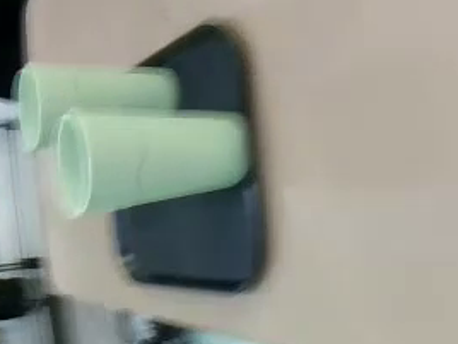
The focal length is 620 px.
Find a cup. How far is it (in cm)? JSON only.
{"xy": [122, 161], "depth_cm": 48.3}
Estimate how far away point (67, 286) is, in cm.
108.6
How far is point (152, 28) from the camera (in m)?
0.690
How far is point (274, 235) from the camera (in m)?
0.549
